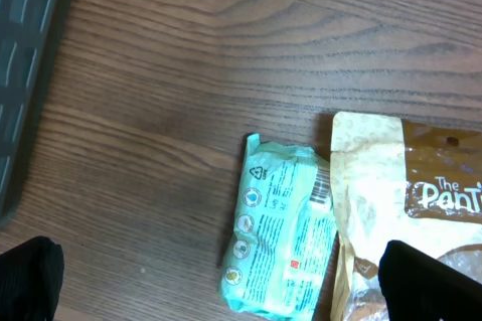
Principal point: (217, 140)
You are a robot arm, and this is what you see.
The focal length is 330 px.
Operator: Give the vector from the gripper fingertips to the teal packet in mm, in the camera frame with x right, y down, z forward.
Robot: [44, 43, 131]
Operator: Give the coordinates of the label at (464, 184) relative to where the fingertips meet when the gripper is closed, in mm, camera axes x right, y down, z forward.
Robot: [151, -7, 100]
Operator: Please report the offset of the brown pouch from the fingertips as a signed x, y, z triple in mm along the camera axes x right, y down, z forward.
Robot: [134, -6, 102]
